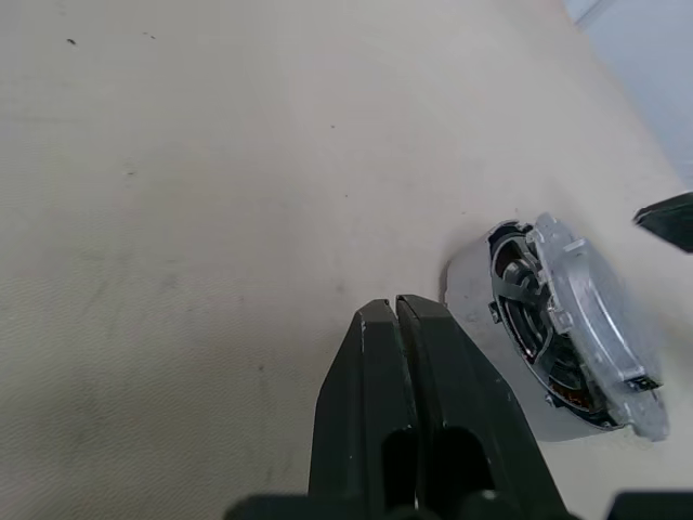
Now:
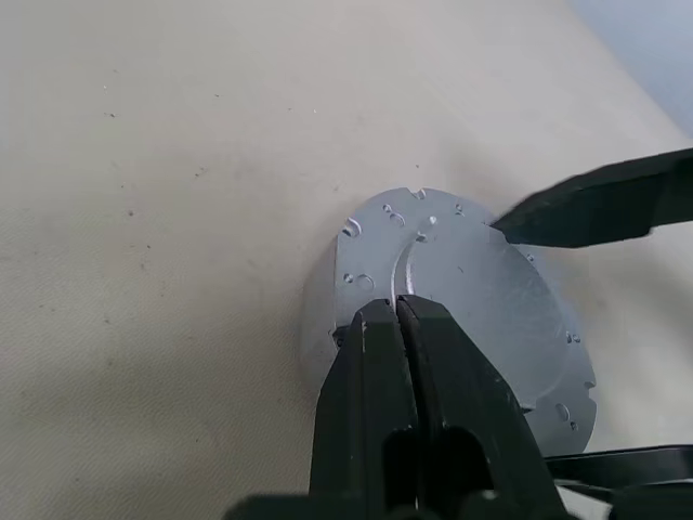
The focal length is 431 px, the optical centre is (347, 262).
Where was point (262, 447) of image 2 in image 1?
hidden
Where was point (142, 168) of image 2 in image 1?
[347, 170]
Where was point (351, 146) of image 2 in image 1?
[472, 190]
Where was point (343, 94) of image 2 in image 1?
[467, 150]
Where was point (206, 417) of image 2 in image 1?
hidden
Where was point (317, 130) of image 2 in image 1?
[451, 172]
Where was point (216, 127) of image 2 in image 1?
[389, 153]
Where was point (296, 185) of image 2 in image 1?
[438, 209]
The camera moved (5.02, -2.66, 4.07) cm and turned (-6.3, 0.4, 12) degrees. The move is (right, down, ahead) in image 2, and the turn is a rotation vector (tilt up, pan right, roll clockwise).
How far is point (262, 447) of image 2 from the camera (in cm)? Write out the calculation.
Match in image 1: hidden, so can't triangulate
Depth by eye: about 10.6 cm
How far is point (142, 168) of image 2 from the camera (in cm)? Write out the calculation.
Match in image 1: (347, 170)
Lens distortion: small
Without the rotation = (347, 170) rotated by (6.3, -0.4, -12) degrees = (319, 122)
Shift in x = 319 - 142 = 177 px
Pixels from centre = 319 - 347 = -28 px
Depth = (focal length * move right - pixels from centre * move ahead) / shift = (431 * 5.02 - (-28) * 4.07) / 177 = (2163.62 - (-113.96)) / 177 = 2277.58 / 177 = 12.9 cm
